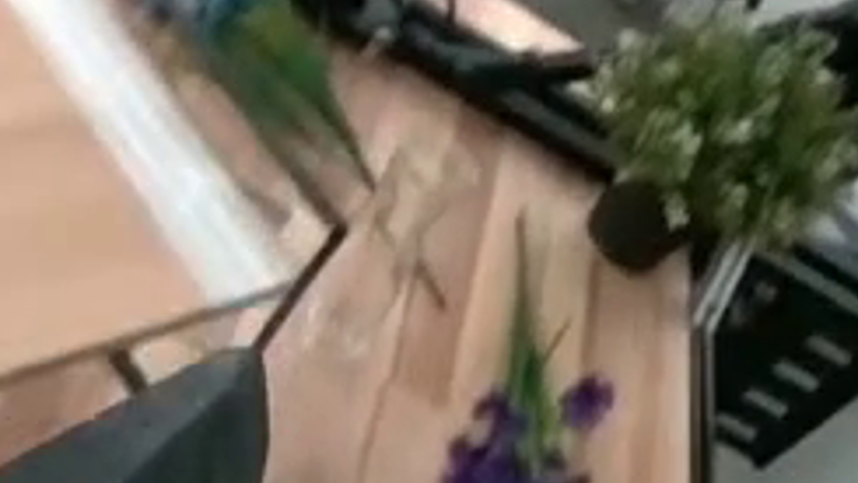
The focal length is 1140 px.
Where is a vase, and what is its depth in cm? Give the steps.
Location: (635, 239)
Edge pixels: (603, 191), (657, 260)
Size in pixels = √((657 - 603)² + (260 - 191)²) = 88 px
Physical size ≈ 6.7 cm
Depth = focal length · physical size / size in pixels = 1140 · 6.7 / 88 = 86.8 cm
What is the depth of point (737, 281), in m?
0.924
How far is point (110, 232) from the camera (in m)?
0.434
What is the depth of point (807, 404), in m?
1.057
